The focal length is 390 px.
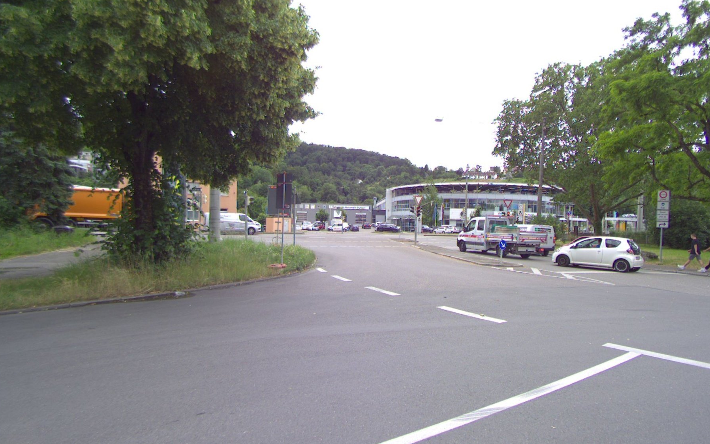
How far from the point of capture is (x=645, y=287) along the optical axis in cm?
1050

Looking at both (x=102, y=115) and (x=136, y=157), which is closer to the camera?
(x=136, y=157)

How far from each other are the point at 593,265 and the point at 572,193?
26.7 meters

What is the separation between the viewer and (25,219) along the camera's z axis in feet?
68.6

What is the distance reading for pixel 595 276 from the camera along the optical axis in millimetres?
12459

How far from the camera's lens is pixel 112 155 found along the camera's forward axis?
1210 cm

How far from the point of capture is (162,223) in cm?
1072

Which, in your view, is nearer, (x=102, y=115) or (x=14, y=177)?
(x=102, y=115)

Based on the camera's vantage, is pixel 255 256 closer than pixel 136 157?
No

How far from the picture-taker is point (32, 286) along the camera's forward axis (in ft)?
27.8

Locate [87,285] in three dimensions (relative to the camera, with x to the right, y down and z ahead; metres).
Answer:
(-5.73, 1.32, 8.35)

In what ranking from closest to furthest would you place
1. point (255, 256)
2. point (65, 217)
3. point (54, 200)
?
point (255, 256)
point (54, 200)
point (65, 217)

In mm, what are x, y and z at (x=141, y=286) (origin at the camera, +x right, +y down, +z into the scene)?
(-4857, 1405, 8845)

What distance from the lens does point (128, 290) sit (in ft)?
27.9

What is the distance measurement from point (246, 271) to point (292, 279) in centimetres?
142

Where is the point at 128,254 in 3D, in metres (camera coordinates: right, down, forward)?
(-5.85, 0.81, 10.06)

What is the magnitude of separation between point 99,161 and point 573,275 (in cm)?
1410

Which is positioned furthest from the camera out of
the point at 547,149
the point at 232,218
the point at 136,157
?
the point at 547,149

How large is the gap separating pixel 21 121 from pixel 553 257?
66.8ft

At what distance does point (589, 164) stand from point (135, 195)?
40.9 metres

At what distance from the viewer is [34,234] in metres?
17.6

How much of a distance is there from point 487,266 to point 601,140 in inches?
533

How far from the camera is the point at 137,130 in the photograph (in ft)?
34.2
